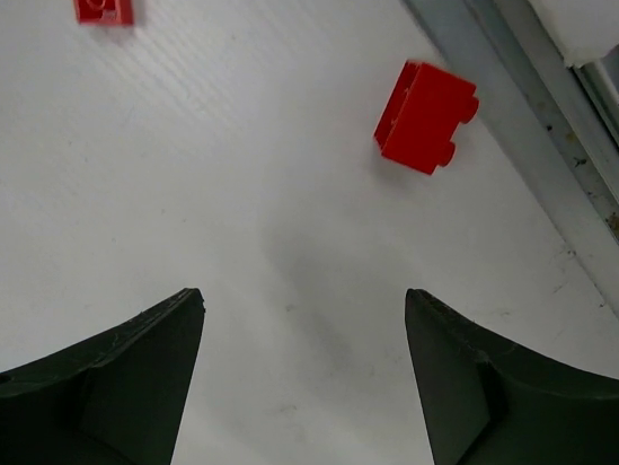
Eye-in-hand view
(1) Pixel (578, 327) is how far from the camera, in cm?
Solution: roughly 20.6 cm
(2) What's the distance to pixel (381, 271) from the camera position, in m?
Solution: roughly 0.200 m
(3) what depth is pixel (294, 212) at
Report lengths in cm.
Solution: roughly 19.0 cm
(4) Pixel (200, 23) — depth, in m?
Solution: roughly 0.164 m
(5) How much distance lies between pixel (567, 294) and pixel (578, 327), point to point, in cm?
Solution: roughly 2.1 cm
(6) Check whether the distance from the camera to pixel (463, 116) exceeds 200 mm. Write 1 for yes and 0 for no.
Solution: 0
